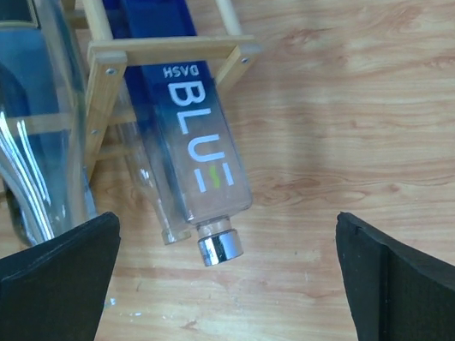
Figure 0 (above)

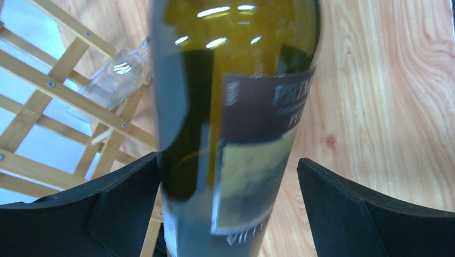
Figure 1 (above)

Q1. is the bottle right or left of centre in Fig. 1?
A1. left

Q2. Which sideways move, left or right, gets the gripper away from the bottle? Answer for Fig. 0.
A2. right

